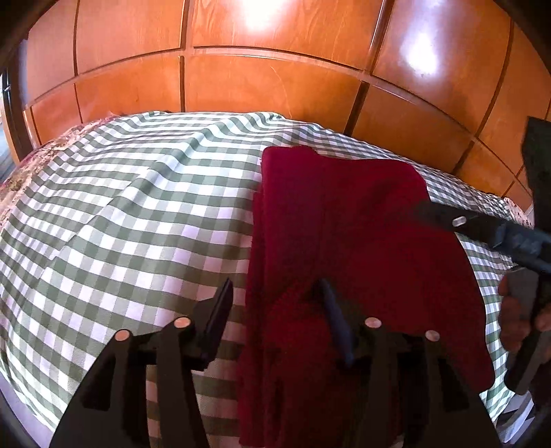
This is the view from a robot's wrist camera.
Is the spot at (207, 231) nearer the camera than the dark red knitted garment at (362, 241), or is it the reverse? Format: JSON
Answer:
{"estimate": "dark red knitted garment at (362, 241)"}
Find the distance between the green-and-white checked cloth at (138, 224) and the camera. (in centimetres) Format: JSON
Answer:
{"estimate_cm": 19.0}
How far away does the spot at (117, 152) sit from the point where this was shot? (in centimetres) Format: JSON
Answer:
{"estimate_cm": 25.3}
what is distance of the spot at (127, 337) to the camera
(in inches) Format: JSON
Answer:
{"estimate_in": 2.4}
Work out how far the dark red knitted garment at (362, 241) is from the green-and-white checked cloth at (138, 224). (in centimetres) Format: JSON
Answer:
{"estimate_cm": 21.7}
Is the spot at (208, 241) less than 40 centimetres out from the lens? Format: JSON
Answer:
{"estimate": true}
